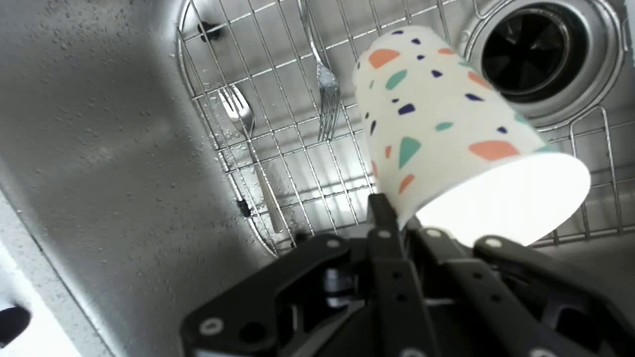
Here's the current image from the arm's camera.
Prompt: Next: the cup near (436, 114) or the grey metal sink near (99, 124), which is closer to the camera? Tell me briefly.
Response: The cup, by the look of it.

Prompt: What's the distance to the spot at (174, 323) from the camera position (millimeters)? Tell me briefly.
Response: Close to 324 millimeters.

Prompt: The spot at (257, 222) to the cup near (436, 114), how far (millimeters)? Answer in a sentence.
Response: That's roughly 328 millimeters.

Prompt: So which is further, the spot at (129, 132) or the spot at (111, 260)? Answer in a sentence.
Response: The spot at (129, 132) is farther.

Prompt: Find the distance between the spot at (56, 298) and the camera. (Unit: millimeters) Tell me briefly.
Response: Roughly 237 millimeters.

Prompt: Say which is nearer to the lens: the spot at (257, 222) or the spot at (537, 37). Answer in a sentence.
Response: Pretty sure it's the spot at (537, 37).

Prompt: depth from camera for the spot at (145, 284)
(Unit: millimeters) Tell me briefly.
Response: Depth: 306 millimeters.

